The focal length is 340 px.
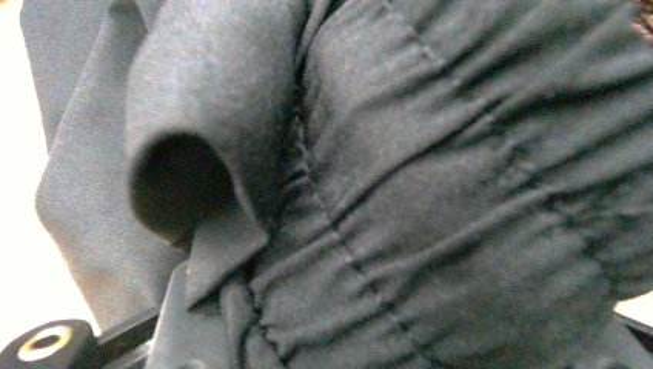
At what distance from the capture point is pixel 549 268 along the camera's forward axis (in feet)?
0.172

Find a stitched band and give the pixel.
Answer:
(424, 191)
